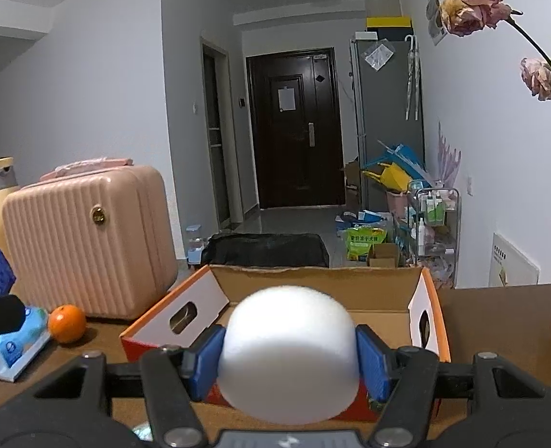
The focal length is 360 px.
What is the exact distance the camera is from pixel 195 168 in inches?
125.33

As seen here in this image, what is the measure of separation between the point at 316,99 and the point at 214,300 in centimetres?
439.1

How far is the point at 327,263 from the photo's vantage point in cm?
120.4

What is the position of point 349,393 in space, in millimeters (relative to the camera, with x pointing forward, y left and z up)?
(116, -26, -60)

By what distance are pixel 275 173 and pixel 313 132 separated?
75.4cm

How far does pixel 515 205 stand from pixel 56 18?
12.761ft

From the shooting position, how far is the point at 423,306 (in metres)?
0.398

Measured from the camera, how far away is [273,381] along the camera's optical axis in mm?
114

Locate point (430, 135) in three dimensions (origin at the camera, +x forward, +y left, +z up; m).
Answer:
(2.454, -1.149, 0.679)

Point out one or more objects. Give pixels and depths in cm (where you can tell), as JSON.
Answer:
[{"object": "light-blue wipes pack", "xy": [11, 351], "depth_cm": 36.7}, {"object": "orange", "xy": [67, 323], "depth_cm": 45.4}, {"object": "box", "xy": [318, 286]}, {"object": "foam block", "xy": [289, 353], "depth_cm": 11.2}, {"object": "pink ribbed case", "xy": [92, 247], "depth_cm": 48.7}]

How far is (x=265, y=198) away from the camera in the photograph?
16.380 feet

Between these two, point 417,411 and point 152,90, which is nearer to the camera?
point 417,411

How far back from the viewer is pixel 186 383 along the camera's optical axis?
89mm

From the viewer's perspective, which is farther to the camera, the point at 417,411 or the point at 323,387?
the point at 323,387

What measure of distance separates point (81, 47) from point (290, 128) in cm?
285.9

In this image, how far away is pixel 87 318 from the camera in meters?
0.547

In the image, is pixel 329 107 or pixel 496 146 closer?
pixel 496 146

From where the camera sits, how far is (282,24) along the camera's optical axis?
4.282 metres
